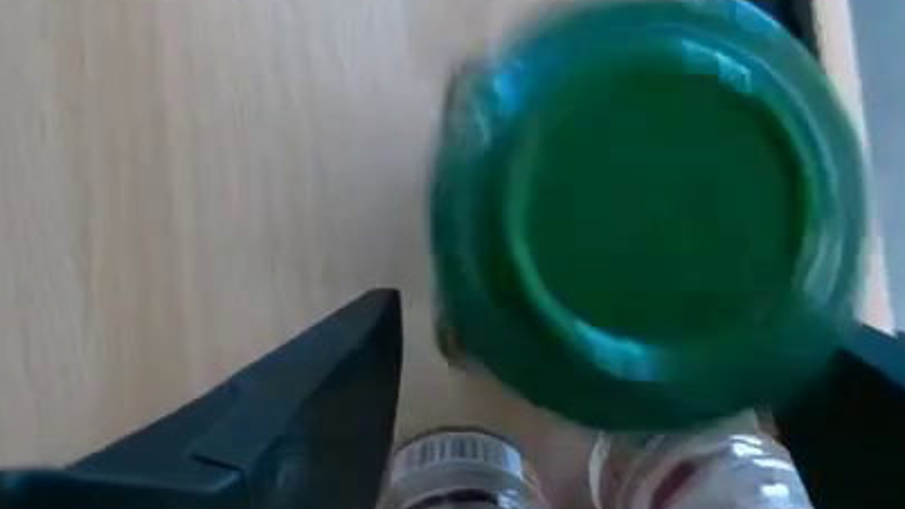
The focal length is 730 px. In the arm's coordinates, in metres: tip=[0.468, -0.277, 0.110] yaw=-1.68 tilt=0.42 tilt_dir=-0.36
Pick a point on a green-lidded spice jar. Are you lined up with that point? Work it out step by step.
Green-lidded spice jar: at (649, 215)
Spot straight below the gripper: (586, 316)
Error right in the image ≈ -0.003 m
Error up in the image ≈ 0.014 m
Image right, in the arm's axes = (cos(yaw), sin(yaw)) = (cos(-1.68), sin(-1.68)) = (-0.109, -0.994)
Image up, in the arm's axes = (-sin(yaw), cos(yaw)) = (0.994, -0.109)
Move = error right × image right + error up × image up = -0.003 × (-0.109, -0.994) + 0.014 × (0.994, -0.109) = (0.014, 0.001) m
Goal = tip + move = (0.468, -0.277) + (0.014, 0.001) = (0.482, -0.276) m
Length of the move = √(0.014² + 0.001²) = 0.014 m
Lined up (within 0.02 m)? 0.014 < 0.02, so yes
